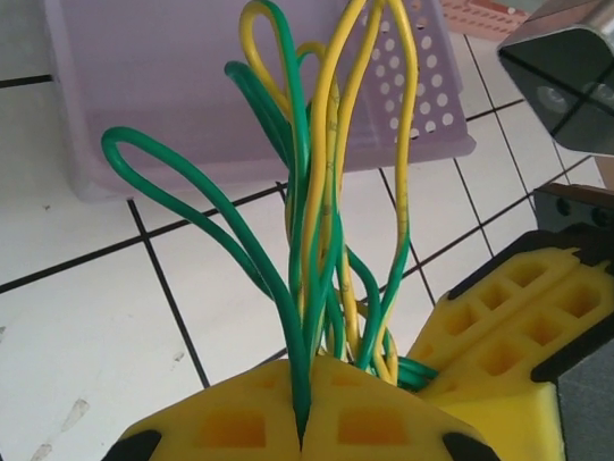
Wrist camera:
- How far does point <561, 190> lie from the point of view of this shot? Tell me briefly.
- 6.3 in or so.
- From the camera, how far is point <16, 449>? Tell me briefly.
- 8.0 in from the camera.
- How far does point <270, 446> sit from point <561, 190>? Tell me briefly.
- ~5.7 in
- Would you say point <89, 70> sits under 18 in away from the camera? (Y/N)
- Y
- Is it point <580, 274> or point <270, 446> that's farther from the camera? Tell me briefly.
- point <580, 274>
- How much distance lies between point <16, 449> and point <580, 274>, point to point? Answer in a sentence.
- That's roughly 9.4 in.
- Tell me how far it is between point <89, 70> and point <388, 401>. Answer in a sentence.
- It comes to 9.9 in.
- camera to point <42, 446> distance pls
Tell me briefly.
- 8.2 in or so.
